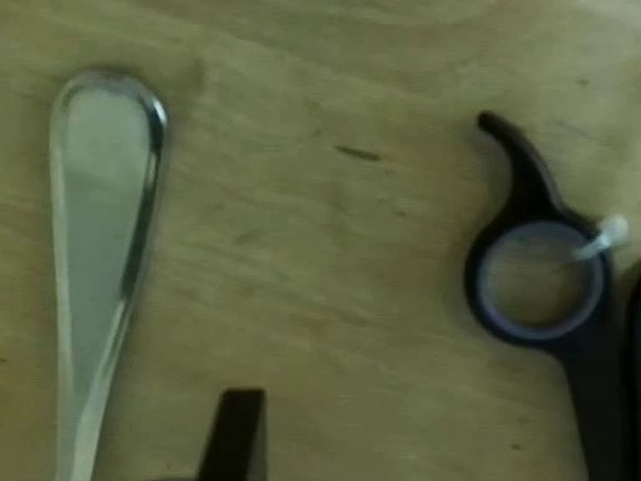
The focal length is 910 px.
The camera sees the worktop @ <330, 273> at a depth of 18.9 centimeters.
Pixel <86, 172> is at a depth of 18.6 centimeters.
Pixel <330, 479> sits 20.1 centimeters from the camera.
The black scissors @ <596, 423> has a depth from the camera of 18.5 centimeters.
Between the worktop @ <330, 273> and pixel <330, 479>, the distance is 4.8 centimeters.
Relative to the camera, pixel <620, 355> sits at a depth of 18.2 centimeters.
